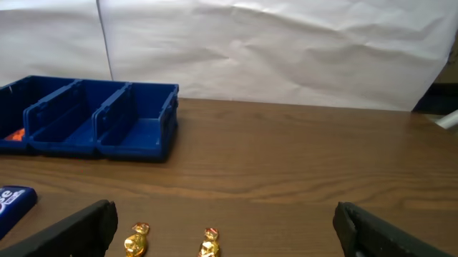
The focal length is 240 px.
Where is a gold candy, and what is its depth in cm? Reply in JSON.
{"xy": [136, 243], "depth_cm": 24.2}
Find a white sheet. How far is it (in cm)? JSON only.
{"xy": [331, 53], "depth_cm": 55.5}
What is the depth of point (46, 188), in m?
0.32
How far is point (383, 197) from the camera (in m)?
0.34
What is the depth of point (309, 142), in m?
0.46
